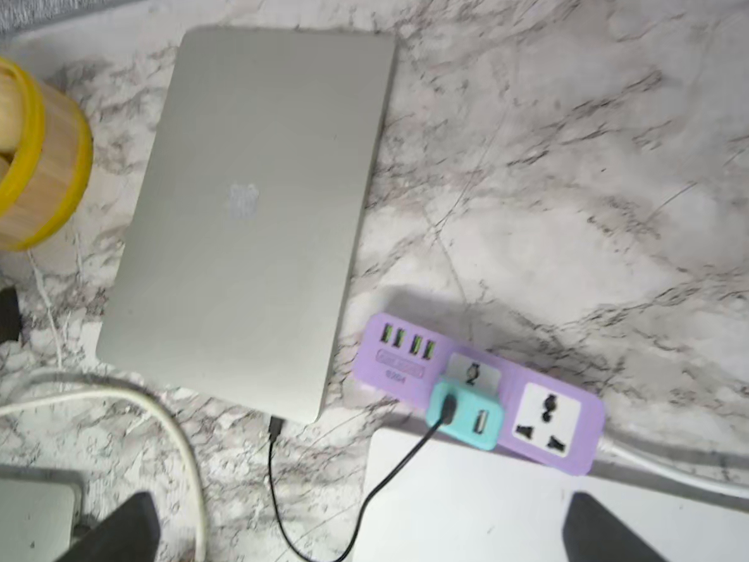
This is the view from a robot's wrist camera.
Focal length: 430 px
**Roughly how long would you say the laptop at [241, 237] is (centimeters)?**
30.3 centimeters

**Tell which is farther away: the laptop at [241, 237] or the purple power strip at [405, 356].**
the laptop

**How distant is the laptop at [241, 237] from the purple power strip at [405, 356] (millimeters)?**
170 millimeters

